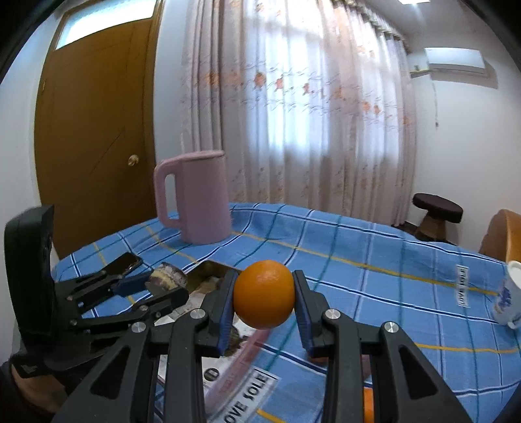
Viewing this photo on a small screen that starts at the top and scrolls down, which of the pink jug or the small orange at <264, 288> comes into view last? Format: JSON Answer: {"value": "the small orange"}
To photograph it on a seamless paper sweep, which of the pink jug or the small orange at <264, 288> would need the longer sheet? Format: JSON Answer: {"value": "the pink jug"}
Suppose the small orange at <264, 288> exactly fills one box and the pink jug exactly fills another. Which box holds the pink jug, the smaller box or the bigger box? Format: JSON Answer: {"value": "the bigger box"}
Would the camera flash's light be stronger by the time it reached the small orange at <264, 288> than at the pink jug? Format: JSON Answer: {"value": "yes"}
